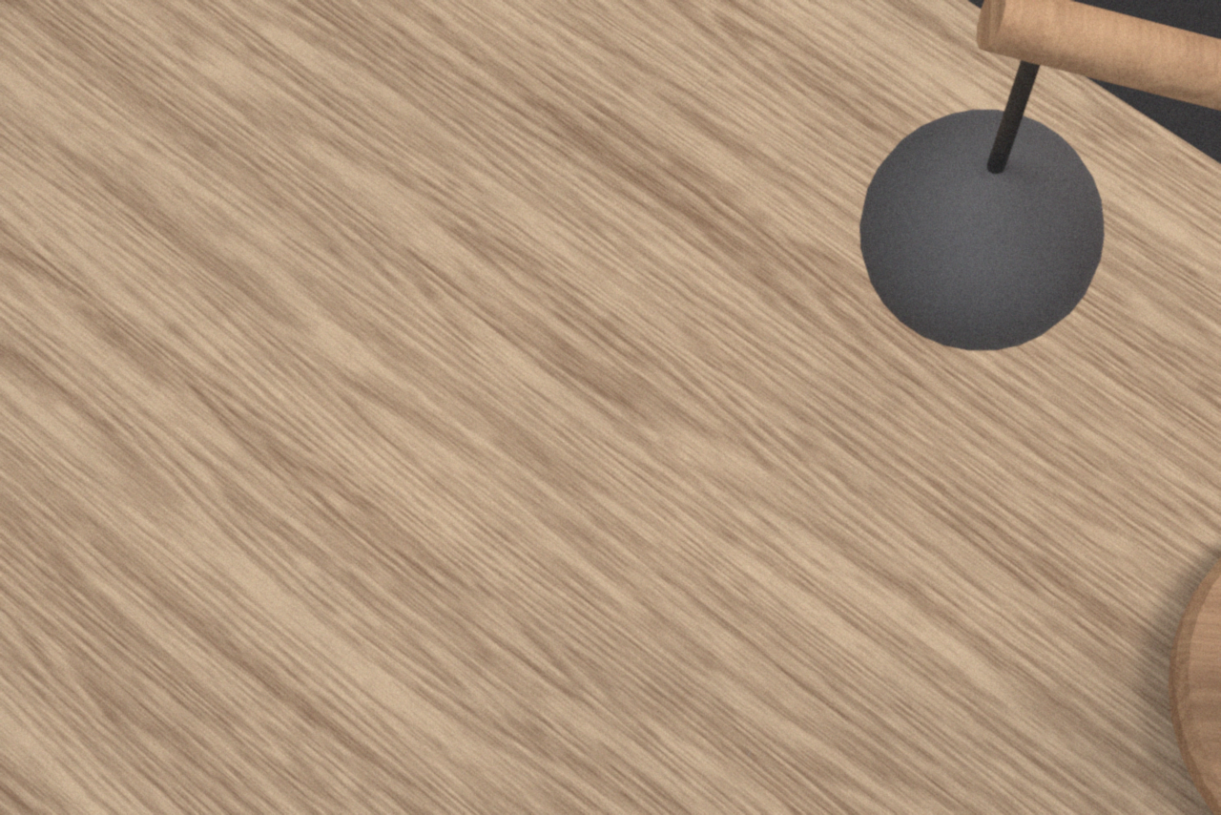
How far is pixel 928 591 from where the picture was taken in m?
0.616

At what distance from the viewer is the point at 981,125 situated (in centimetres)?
35.9

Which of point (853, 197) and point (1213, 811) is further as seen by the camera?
point (853, 197)

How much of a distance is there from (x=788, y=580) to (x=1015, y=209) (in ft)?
0.915

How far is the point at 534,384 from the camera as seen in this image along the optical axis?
0.642 meters

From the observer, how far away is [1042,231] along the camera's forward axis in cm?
35.2

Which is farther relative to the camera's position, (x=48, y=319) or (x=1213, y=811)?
(x=48, y=319)

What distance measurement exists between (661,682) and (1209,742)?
0.154 m

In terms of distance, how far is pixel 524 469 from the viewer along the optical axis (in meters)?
0.631

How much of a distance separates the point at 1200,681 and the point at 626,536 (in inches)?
6.66

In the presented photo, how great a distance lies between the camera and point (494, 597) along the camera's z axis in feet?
2.016

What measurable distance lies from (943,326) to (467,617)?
278mm

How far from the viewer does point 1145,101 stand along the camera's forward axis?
56.20 inches

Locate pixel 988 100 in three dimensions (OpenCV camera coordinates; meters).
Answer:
(0.124, -0.100, 0.684)

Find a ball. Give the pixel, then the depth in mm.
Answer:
(981, 232), 351 mm

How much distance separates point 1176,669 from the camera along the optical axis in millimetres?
594

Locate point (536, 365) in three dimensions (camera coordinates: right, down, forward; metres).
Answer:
(-0.023, -0.013, 0.645)

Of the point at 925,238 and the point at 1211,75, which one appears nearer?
the point at 1211,75
